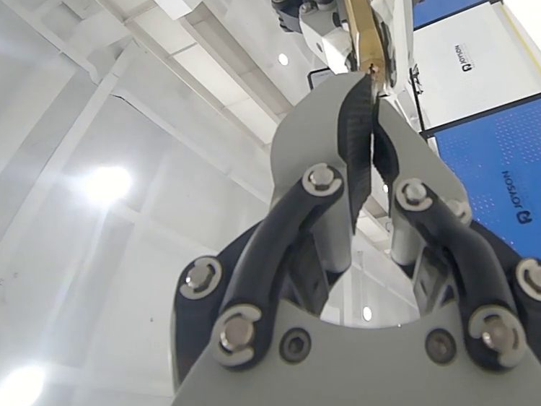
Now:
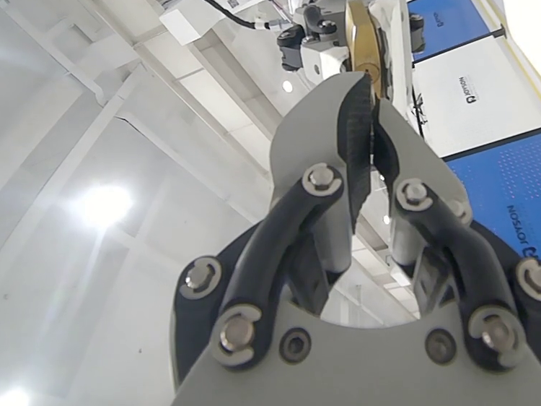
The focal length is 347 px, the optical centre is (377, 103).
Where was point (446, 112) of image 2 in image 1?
[442, 80]
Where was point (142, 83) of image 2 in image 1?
[135, 59]
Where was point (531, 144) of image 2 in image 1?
[527, 111]
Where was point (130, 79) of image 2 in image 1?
[123, 55]
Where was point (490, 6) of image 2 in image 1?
out of view
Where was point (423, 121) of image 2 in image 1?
[419, 91]
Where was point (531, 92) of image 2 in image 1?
[527, 59]
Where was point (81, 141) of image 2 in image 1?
[78, 120]
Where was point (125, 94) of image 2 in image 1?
[119, 71]
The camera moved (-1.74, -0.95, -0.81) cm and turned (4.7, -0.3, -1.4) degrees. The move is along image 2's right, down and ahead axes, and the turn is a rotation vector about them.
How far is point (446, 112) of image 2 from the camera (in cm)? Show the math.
Match in image 1: (442, 80)
Lens distortion: small
Without the rotation = (442, 80) rotated by (-4.7, 0.3, 1.4) degrees = (444, 110)
Parallax in x = 444 − 446 = -2 px, too small to triangulate
Depth ≈ 318.3 cm
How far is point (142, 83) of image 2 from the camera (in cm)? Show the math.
Match in image 1: (135, 59)
Lens distortion: too large to triangulate
Depth ≈ 358.5 cm
